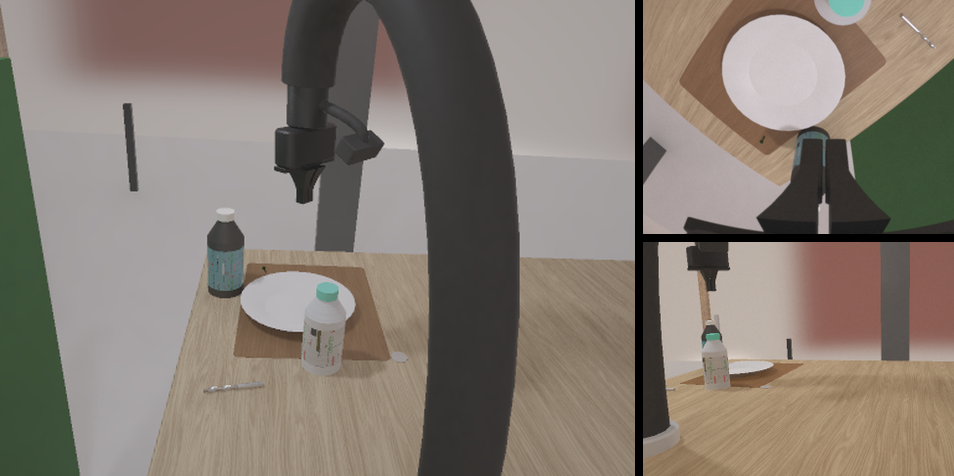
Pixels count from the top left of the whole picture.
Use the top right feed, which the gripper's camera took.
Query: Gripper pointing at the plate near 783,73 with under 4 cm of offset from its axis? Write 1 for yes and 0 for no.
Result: 0
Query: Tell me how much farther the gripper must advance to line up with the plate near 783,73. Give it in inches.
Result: 8.6 in forward.
